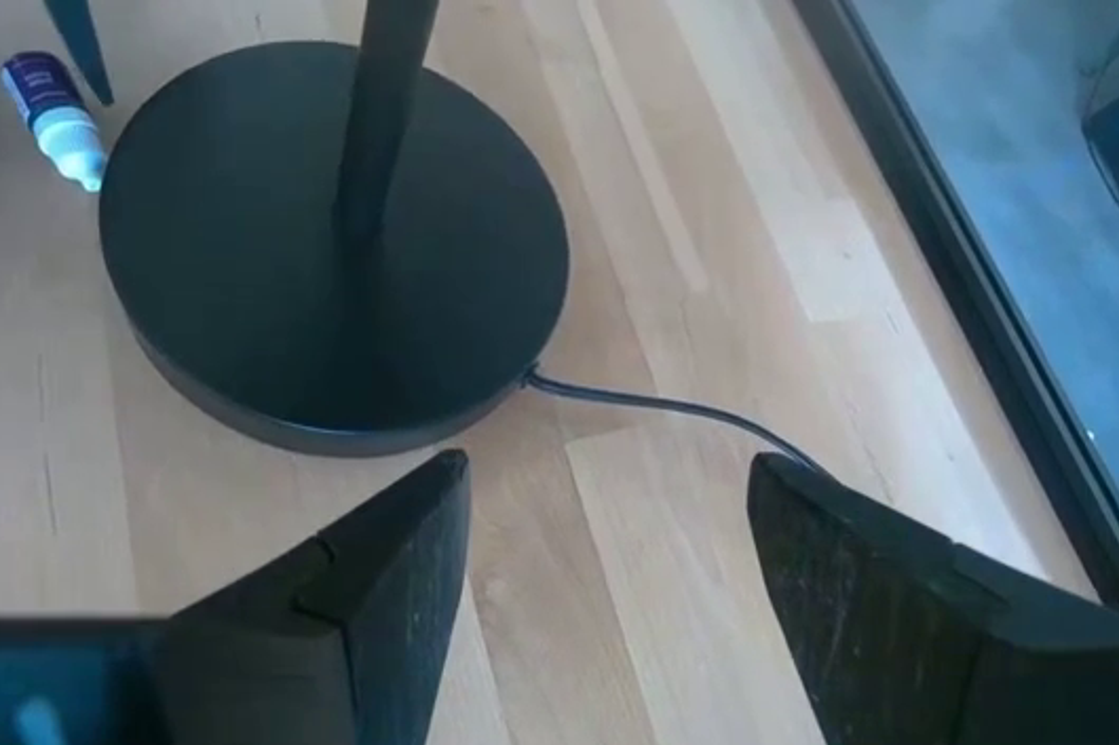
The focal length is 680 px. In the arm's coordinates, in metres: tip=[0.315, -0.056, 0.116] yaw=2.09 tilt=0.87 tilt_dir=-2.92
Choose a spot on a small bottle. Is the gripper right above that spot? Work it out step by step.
Small bottle: at (36, 77)
Going straight down, the gripper lands at: (443, 603)
Error right in the picture ≈ -0.149 m
Error up in the picture ≈ 0.152 m
Picture right, in the arm's axes = (cos(yaw), sin(yaw)) = (cos(2.09), sin(2.09)) = (-0.496, 0.868)
Picture up, in the arm's axes = (-sin(yaw), cos(yaw)) = (-0.868, -0.496)
Move = error right × picture right + error up × picture up = -0.149 × (-0.496, 0.868) + 0.152 × (-0.868, -0.496) = (-0.058, -0.205) m
New position = tip + move = (0.315, -0.056) + (-0.058, -0.205) = (0.257, -0.261) m
Distance to move = √((-0.058)² + (-0.205)²) = 0.213 m
Lined up (within 0.02 m)? 0.213 ≥ 0.02, so no
